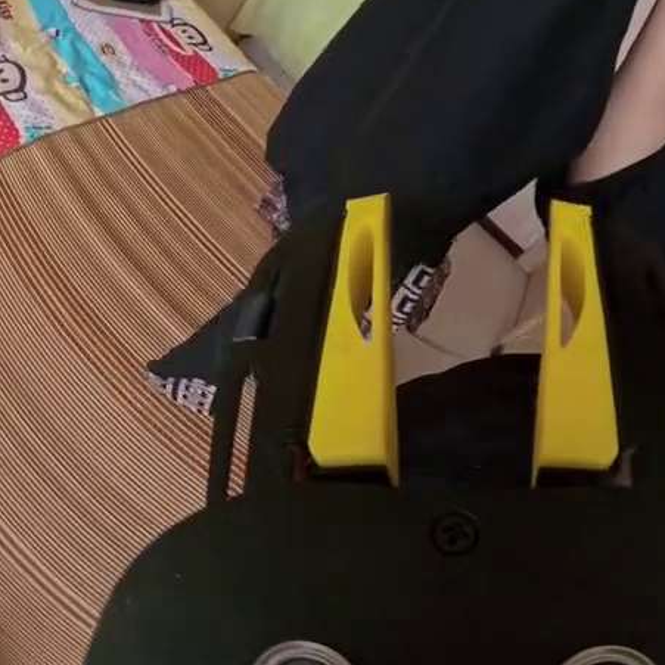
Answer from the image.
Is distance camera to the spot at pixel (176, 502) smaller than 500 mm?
No

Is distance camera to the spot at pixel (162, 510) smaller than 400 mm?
No

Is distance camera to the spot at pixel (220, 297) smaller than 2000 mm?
Yes

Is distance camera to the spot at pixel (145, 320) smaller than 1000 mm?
Yes

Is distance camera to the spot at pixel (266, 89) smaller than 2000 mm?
Yes

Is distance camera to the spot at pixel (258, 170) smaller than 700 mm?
No

